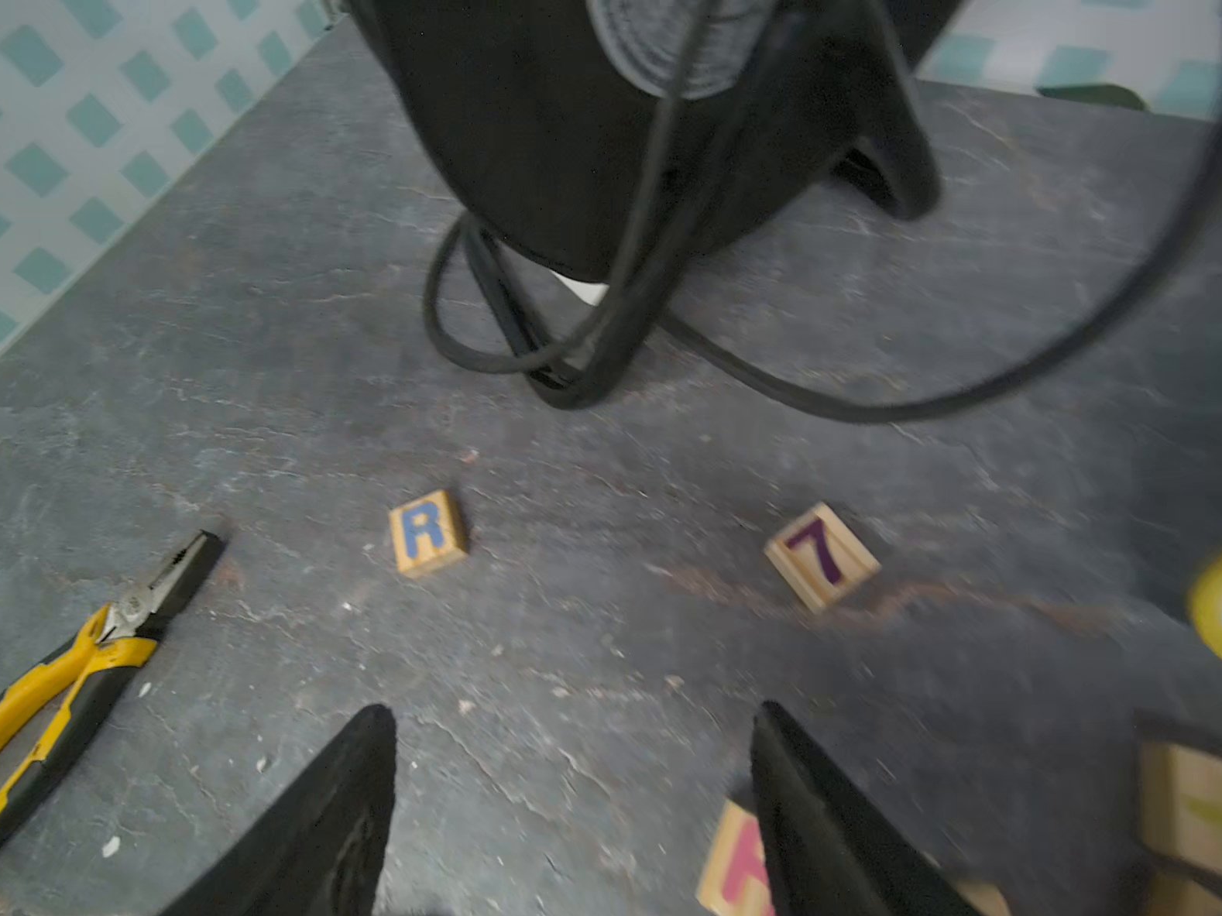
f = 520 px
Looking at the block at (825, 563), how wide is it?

0.033 meters

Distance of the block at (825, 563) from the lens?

0.209 meters

